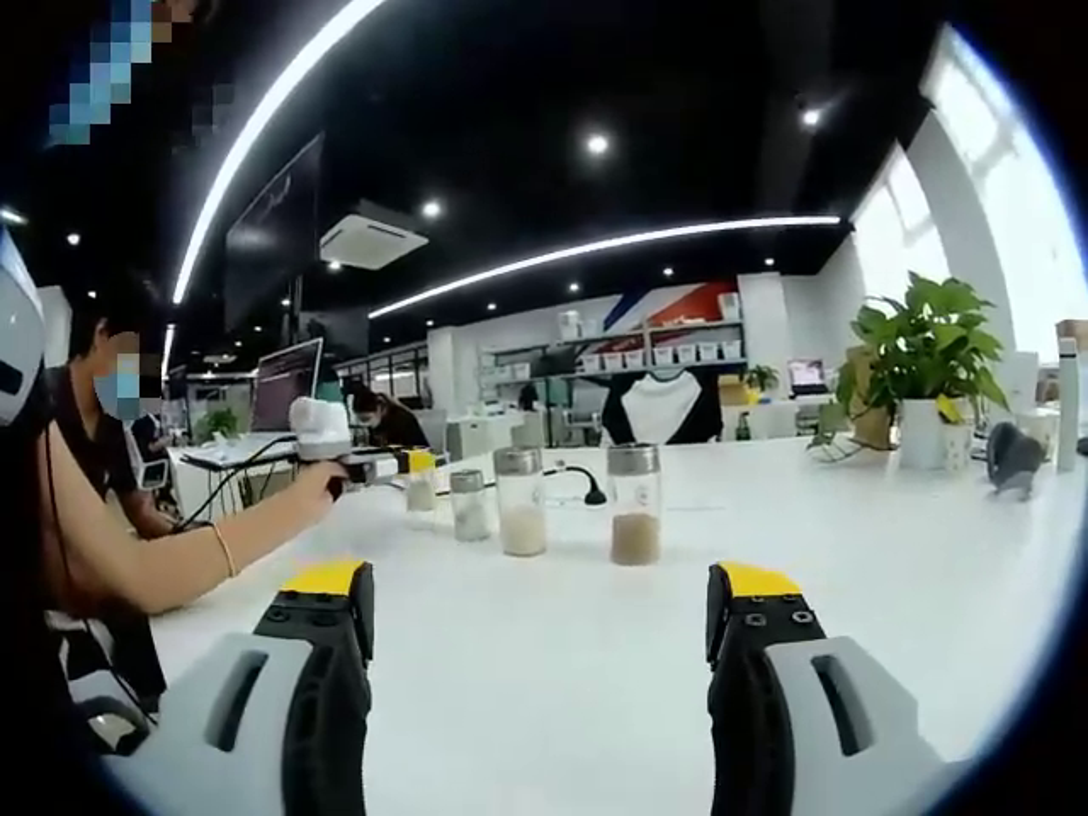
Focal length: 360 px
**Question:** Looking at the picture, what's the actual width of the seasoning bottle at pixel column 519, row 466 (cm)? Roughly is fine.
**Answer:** Approx. 5 centimetres

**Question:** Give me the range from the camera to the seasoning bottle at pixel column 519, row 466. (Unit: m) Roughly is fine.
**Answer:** Approx. 0.38 metres

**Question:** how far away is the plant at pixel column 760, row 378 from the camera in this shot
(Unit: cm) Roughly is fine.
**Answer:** Approx. 271 centimetres

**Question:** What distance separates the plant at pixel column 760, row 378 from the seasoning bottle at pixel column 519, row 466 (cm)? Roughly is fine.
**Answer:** Approx. 306 centimetres

